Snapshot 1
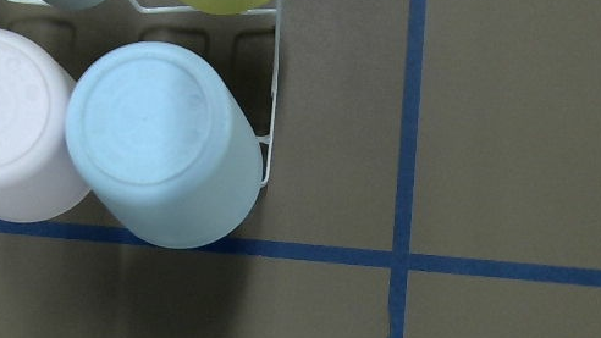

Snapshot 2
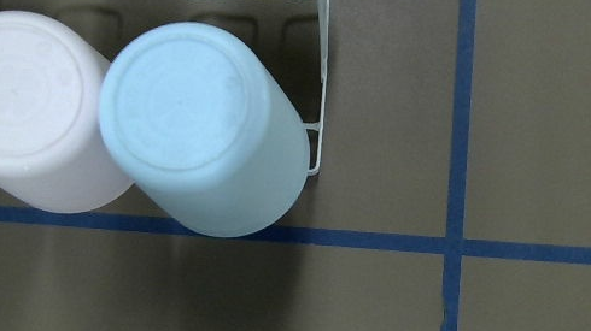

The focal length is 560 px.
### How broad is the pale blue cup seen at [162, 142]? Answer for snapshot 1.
around 0.06 m

